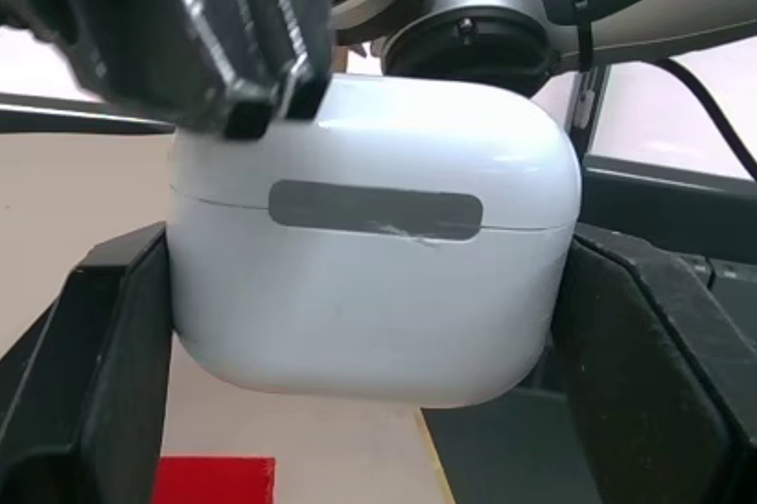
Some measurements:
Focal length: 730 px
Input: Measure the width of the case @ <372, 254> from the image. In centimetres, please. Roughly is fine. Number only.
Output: 5
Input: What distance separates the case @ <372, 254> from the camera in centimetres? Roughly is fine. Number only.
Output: 9
